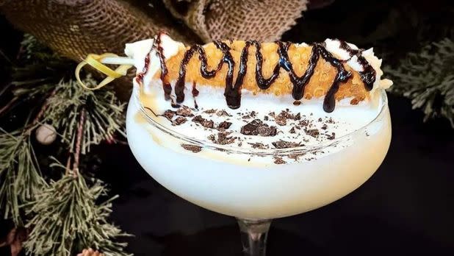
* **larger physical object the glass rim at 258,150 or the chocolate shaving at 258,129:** glass rim
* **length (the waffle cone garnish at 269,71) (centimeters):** 9.6
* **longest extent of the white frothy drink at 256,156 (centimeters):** 9.5
